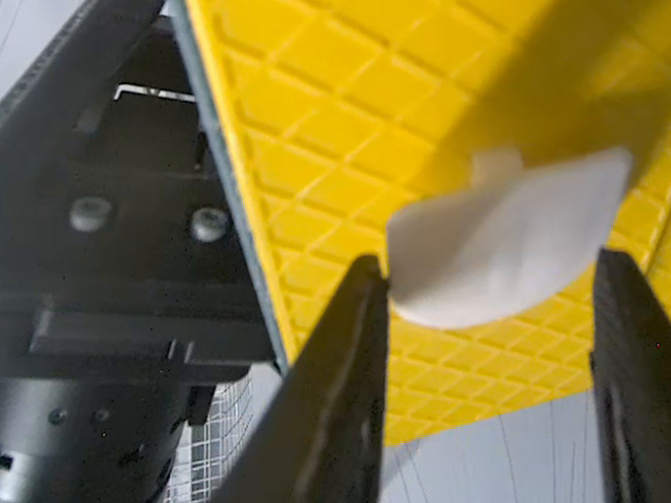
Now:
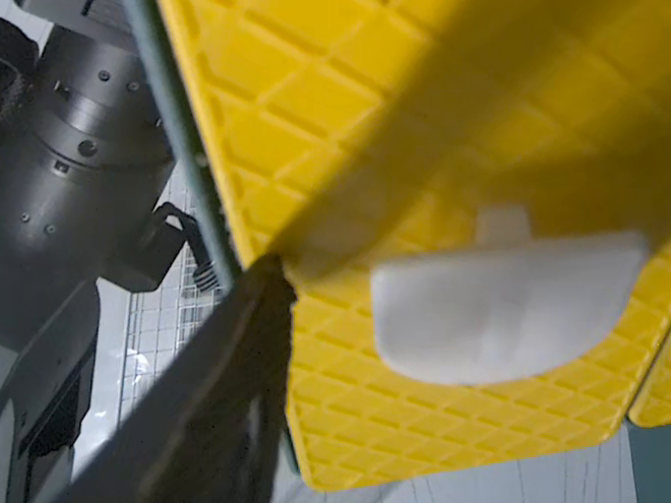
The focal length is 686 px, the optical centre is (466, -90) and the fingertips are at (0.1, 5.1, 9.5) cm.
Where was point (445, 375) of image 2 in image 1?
[455, 318]
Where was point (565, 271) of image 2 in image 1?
[560, 194]
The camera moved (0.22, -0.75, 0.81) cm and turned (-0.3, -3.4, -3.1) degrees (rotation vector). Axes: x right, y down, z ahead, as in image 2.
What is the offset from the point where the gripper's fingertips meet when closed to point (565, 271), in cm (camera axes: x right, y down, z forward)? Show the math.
Same point in image 1: (560, 194)
Lens distortion: small
Without the rotation = (560, 194) rotated by (0.3, 3.4, 3.1) degrees = (586, 198)
Parallax in y = 198 - 271 = -73 px
Pixels from centre = 198 - (-90) = 288 px
Depth = (focal length × move down - pixels from centre × move ahead) / parallax = (686 × (-0.75) - 288 × 0.81) / (-73) = (-514.5 - 233.28) / (-73) = -747.78 / (-73) = 10.2 cm
Right of the camera ≈ 1.5 cm
Down from the camera ≈ 5.0 cm
Offset = (right, down, depth) - fingertips = (1.5, 5.0, 10.2) - (0.1, 5.1, 9.5) = (1.4, -0.1, 0.7) cm
Between the fingers? maybe
